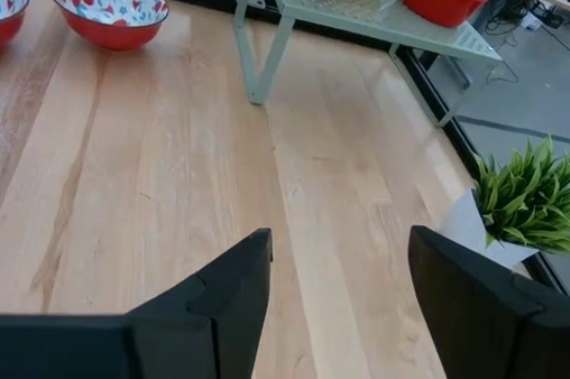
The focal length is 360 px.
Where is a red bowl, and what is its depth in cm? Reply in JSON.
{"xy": [115, 10], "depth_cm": 45.3}
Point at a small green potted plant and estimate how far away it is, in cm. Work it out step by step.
Pixel: (518, 216)
Opposite edges: (517, 152), (526, 257)
Span in pixels = √((526 − 517)² + (257 − 152)²) = 105 px
Real span ≈ 10.3 cm
Distance from the camera = focal length × real span / span in pixels = 360 × 10.3 / 105 = 35.3 cm
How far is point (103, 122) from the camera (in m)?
0.36
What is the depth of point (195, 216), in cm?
32.8
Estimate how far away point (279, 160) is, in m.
0.41
